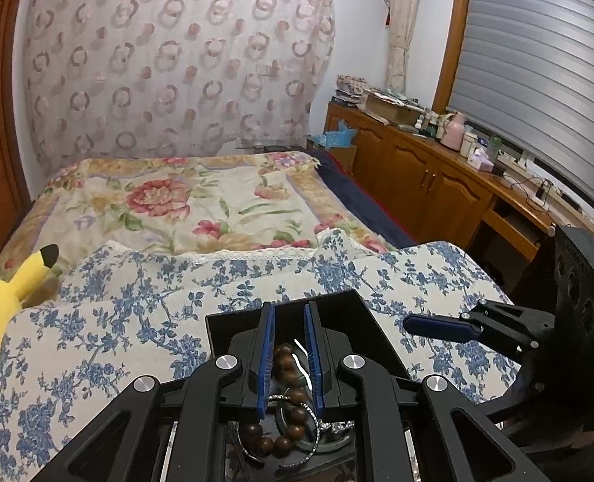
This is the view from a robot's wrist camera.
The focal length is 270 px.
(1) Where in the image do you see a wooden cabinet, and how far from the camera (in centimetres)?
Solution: (445, 182), 128.1 cm
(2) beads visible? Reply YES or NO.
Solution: YES
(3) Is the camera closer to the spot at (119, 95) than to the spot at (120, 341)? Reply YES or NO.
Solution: NO
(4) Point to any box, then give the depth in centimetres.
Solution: (291, 306), 20.8 cm
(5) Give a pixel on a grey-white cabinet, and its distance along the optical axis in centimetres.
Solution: I don't see any grey-white cabinet in this image.
